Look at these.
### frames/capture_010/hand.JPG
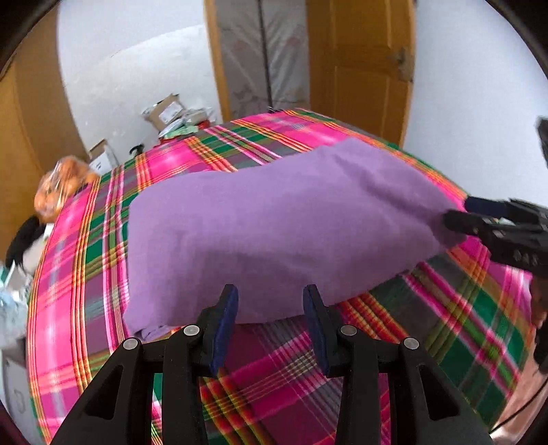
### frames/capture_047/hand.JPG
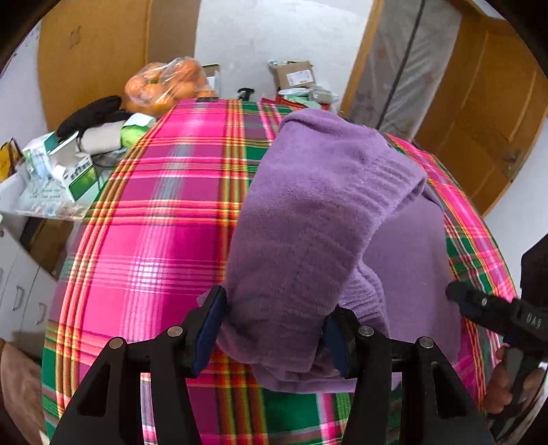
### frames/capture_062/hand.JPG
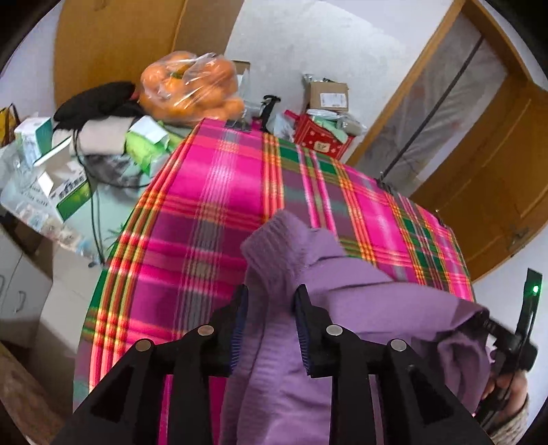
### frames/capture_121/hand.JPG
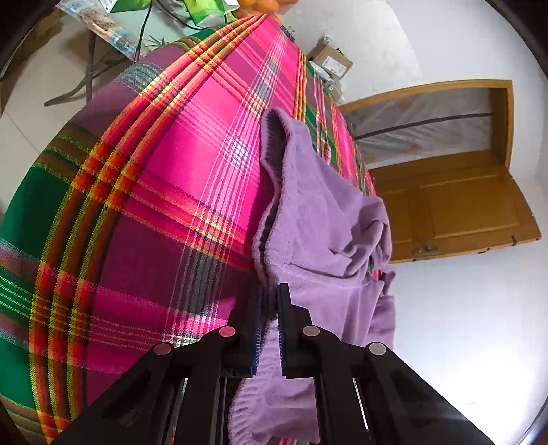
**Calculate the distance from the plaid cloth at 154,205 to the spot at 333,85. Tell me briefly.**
Just about 120.0 cm.

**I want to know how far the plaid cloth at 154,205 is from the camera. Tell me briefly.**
Estimated at 9.6 cm.

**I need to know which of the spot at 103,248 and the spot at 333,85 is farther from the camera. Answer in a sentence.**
The more distant is the spot at 333,85.

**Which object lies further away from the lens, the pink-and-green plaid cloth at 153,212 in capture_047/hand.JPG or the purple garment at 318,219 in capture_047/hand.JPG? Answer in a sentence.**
I'd go with the pink-and-green plaid cloth.

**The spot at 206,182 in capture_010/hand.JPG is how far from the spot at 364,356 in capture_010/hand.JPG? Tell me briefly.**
Around 20.9 cm.

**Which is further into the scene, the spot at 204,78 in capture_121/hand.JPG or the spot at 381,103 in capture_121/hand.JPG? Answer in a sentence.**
The spot at 381,103 in capture_121/hand.JPG is the farther one.

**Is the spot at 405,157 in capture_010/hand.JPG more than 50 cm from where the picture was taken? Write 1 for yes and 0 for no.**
0

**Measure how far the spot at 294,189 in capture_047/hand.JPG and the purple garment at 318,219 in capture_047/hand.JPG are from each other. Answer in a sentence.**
It comes to 2.1 cm.

